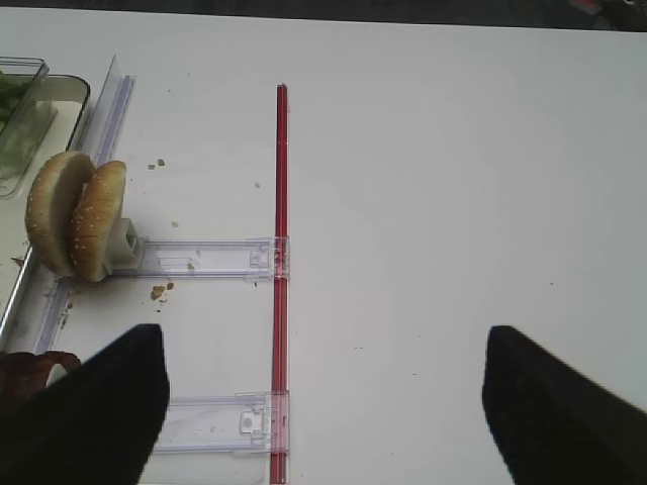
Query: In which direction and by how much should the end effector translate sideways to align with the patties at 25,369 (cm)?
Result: left by 17.4
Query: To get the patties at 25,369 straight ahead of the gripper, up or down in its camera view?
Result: down
